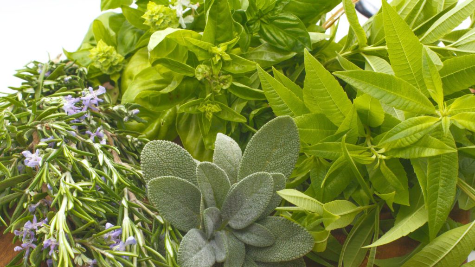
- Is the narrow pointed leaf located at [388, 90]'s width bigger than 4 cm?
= no
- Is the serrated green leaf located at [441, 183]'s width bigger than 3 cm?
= no
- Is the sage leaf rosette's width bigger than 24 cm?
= no
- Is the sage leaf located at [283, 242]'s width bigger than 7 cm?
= no
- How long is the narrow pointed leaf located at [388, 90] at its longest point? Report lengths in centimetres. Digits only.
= 6.4
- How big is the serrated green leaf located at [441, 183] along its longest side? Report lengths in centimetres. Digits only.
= 6.8
